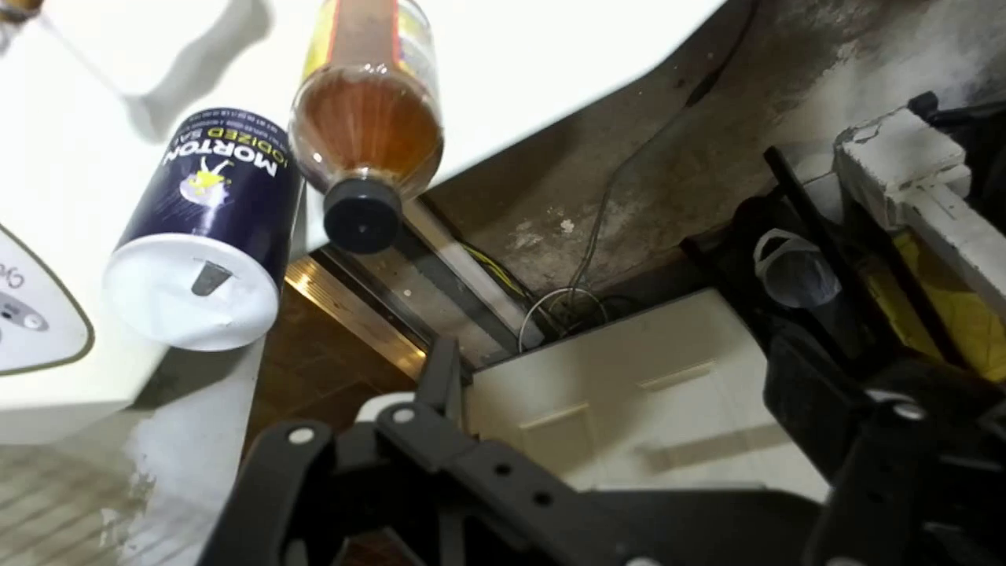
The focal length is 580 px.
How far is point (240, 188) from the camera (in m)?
0.316
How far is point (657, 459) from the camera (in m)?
1.358
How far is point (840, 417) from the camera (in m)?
0.126
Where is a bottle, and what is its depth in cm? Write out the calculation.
Location: (365, 130)
Opposite edges: (289, 127), (442, 127)
Span in pixels = 442 - 289 = 153 px
Real span ~ 6.1 cm
Distance from the camera = focal length * real span / span in pixels = 580 * 6.1 / 153 = 23.1 cm
